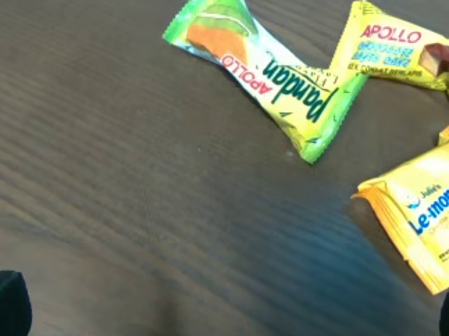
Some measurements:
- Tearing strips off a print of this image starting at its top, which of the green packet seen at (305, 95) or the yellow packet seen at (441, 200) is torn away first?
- the green packet
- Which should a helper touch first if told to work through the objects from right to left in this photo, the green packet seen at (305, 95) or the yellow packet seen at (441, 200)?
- the yellow packet
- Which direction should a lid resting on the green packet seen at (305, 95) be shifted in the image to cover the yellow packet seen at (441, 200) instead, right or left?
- right
